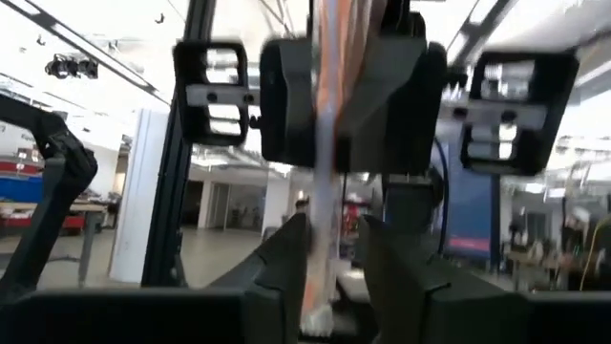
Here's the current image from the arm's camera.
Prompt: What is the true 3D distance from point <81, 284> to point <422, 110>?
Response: 13.1 ft

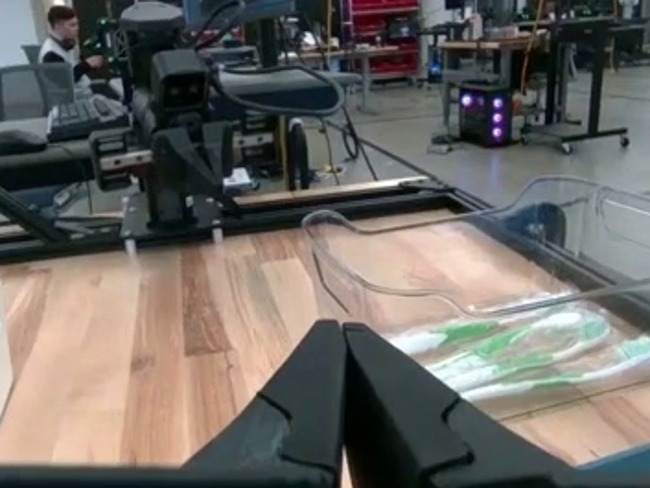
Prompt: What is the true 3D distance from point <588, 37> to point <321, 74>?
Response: 14.1 ft

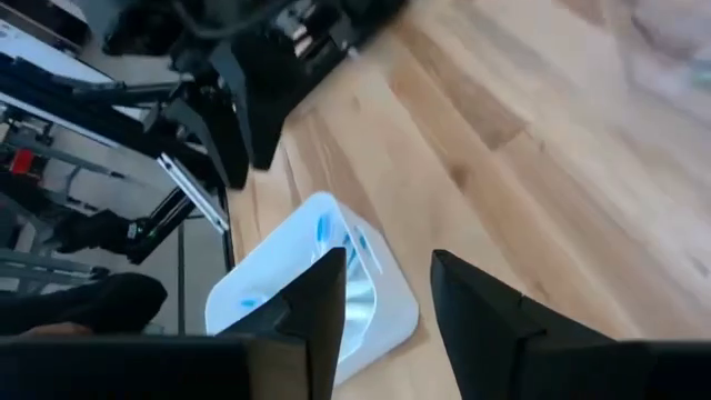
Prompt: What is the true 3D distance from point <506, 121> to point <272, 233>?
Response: 0.8 ft

